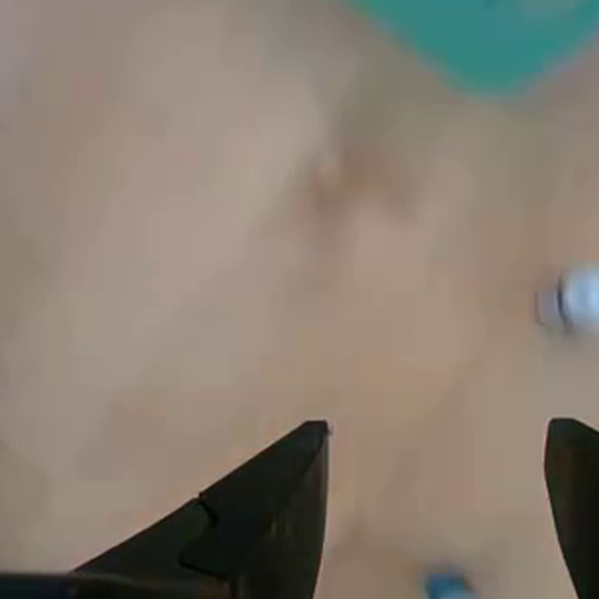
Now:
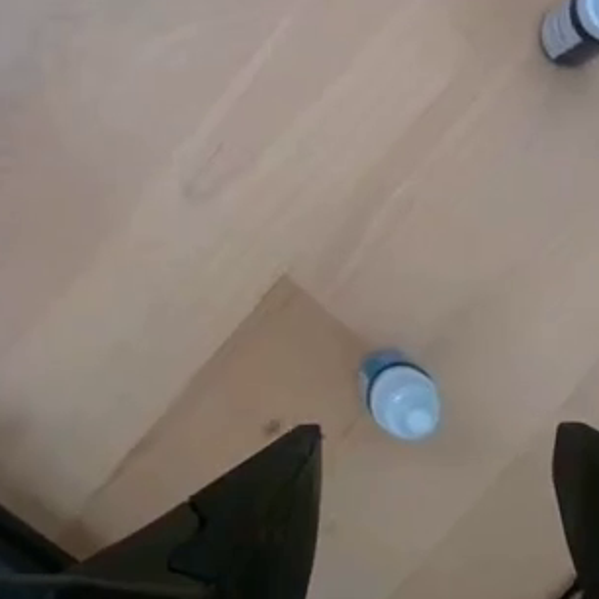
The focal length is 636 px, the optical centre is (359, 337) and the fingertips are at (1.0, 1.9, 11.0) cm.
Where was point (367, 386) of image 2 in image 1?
out of view
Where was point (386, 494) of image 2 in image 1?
out of view
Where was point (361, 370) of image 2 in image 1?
[424, 592]
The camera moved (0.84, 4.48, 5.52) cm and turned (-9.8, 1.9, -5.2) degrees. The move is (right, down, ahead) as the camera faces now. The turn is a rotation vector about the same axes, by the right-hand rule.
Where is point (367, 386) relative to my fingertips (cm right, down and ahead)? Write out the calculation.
Match in image 1: out of view, so can't triangulate
Depth: about 19.6 cm
Right of the camera = (x - centre x) * depth / focal length = (367 - 359) * 19.6 / 636 = 0.2 cm
Down from the camera = (y - centre y) * depth / focal length = (386 - 337) * 19.6 / 636 = 1.5 cm
Offset = (right, down, depth) - fingertips = (0.2, 1.5, 19.6) - (1.0, 1.9, 11.0) = (-0.8, -0.4, 8.6) cm
Between the fingers? no
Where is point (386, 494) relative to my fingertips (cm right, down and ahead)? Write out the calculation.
Match in image 1: out of view, so can't triangulate
Depth: about 20.6 cm
Right of the camera = (x - centre x) * depth / focal length = (386 - 359) * 20.6 / 636 = 0.9 cm
Down from the camera = (y - centre y) * depth / focal length = (494 - 337) * 20.6 / 636 = 5.1 cm
Offset = (right, down, depth) - fingertips = (0.9, 5.1, 20.6) - (1.0, 1.9, 11.0) = (-0.1, 3.2, 9.6) cm
Between the fingers? no
